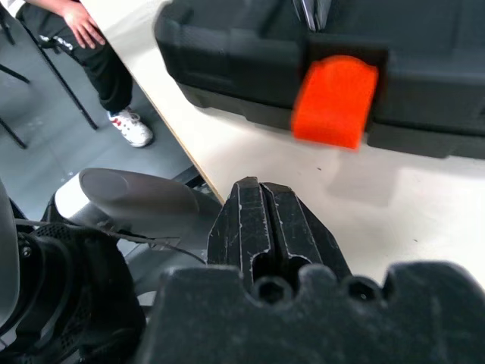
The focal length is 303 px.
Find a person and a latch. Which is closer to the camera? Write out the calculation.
Person: at (84, 46), depth ≈ 92.4 cm
Latch: at (335, 99), depth ≈ 12.1 cm
Compare the depths: 12.1 < 92.4
Answer: latch
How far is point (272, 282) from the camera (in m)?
0.063
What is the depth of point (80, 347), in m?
0.241
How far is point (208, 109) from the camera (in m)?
0.223
